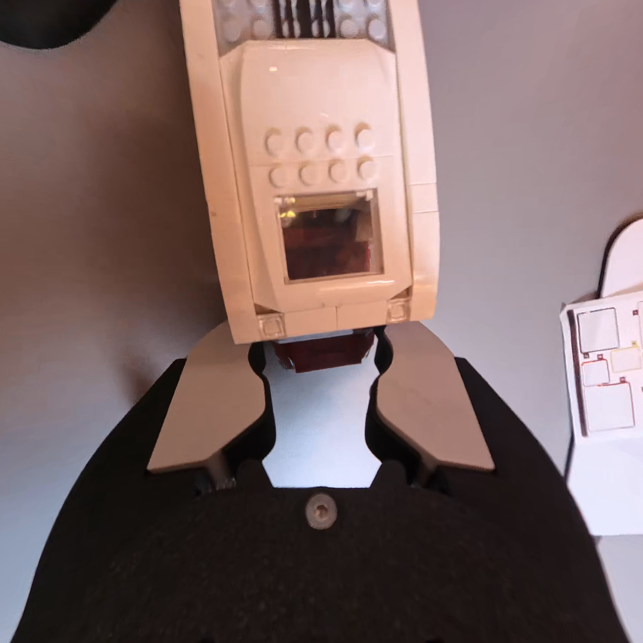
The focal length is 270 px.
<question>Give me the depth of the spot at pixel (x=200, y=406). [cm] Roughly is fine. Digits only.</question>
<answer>7</answer>
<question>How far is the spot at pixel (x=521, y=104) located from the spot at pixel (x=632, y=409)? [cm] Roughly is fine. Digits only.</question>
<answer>21</answer>
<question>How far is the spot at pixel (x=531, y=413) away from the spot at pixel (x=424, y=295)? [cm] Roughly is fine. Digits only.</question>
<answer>17</answer>
